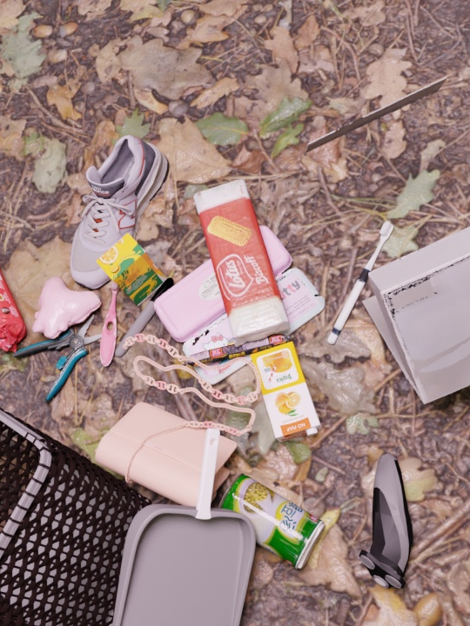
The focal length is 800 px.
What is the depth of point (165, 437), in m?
0.954
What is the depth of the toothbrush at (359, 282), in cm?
107.6
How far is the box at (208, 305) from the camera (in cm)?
110.6
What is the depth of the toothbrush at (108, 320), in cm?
116.3
